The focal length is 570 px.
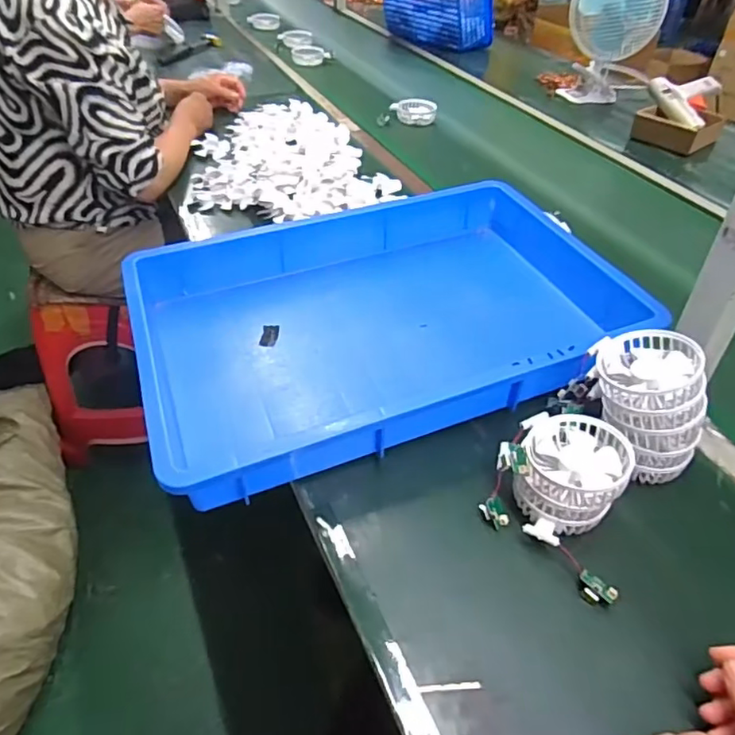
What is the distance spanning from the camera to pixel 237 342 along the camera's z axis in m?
0.707

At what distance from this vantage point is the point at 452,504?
549 millimetres

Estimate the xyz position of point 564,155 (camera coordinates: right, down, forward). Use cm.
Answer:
(37.7, -40.6, 106.3)

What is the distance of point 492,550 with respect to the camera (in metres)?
0.525

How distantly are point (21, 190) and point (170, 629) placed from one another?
0.858m

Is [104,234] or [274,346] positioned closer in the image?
[274,346]

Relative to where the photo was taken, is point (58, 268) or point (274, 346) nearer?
point (274, 346)

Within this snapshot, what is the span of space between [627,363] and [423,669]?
1.064 feet

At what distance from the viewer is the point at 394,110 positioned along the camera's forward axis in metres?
1.184

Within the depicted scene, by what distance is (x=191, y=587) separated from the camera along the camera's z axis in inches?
48.24

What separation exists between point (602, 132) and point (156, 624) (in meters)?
1.384

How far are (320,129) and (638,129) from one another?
631mm

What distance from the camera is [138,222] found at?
1049mm

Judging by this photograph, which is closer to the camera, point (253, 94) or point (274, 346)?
point (274, 346)

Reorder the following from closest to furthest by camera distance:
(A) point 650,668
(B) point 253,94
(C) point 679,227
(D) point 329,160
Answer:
(A) point 650,668 → (C) point 679,227 → (D) point 329,160 → (B) point 253,94

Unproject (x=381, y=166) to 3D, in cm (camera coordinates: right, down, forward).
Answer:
(2.4, -36.1, 100.4)

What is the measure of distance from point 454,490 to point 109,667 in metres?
0.872

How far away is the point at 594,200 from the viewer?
1007 millimetres

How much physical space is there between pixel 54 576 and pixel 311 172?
0.858 m

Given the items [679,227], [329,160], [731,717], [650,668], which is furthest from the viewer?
[329,160]

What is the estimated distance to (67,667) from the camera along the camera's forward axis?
1.086m

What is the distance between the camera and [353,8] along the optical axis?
185.4 centimetres

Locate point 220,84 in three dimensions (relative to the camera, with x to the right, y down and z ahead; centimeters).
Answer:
(-30.7, -59.2, 116.5)
